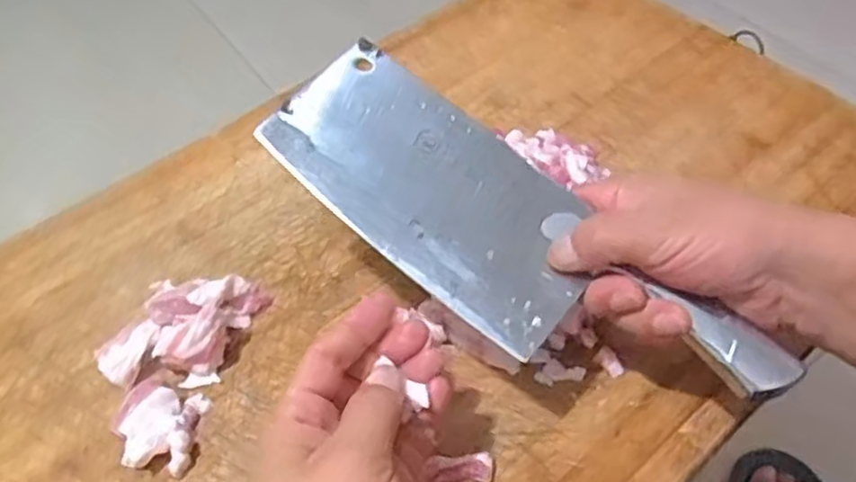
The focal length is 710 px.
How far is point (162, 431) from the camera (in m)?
0.374
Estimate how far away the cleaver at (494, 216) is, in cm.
35.7
